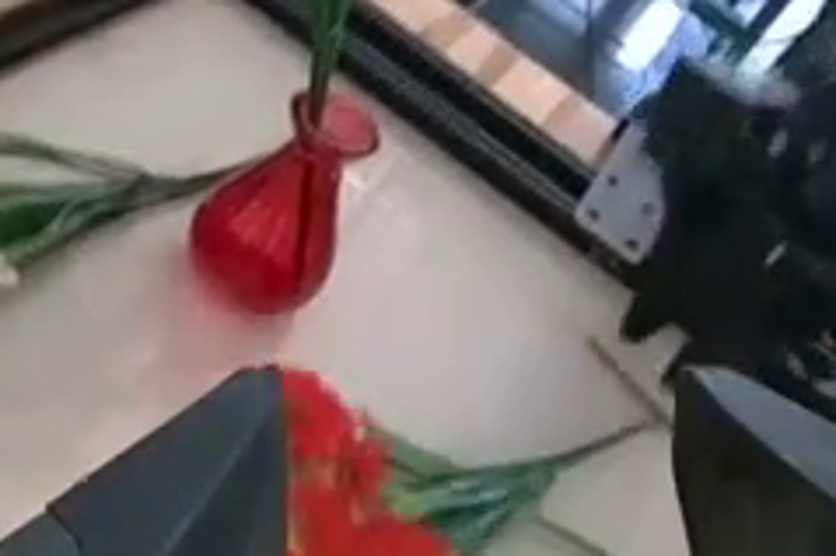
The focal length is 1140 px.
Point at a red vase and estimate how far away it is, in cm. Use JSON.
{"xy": [264, 232], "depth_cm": 51.4}
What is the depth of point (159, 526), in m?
0.073
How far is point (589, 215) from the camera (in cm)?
72.3
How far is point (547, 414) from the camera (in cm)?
59.5
